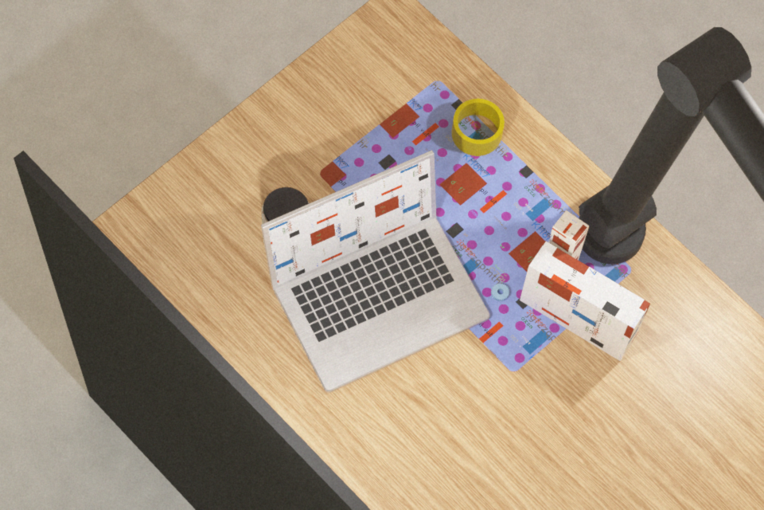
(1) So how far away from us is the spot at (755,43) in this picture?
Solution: 14.4 feet
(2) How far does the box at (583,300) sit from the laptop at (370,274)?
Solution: 1.3 feet
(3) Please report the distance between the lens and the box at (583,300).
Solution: 10.4 feet
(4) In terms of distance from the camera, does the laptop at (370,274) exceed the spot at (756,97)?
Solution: Nope
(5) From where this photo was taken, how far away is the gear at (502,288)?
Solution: 10.9 feet
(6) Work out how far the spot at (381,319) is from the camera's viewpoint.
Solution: 10.7 feet
